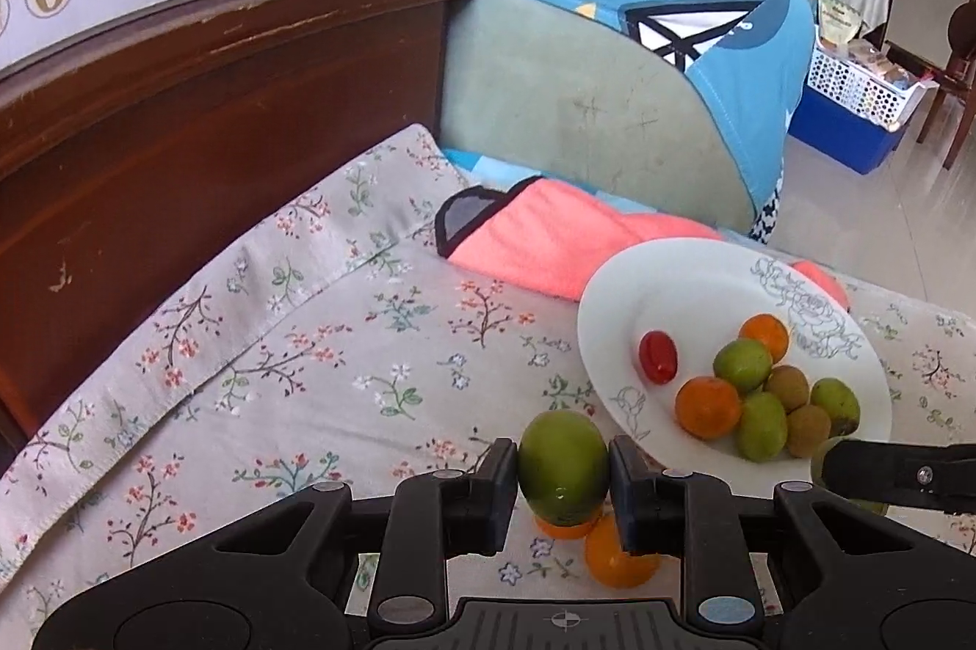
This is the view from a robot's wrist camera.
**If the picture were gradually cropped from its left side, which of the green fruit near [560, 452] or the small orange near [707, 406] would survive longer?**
the small orange

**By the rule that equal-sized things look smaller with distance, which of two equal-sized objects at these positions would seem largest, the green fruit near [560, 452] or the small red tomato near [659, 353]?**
the green fruit

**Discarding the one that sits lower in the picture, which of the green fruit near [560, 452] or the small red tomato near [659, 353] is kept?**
the small red tomato

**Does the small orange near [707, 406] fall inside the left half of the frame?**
no

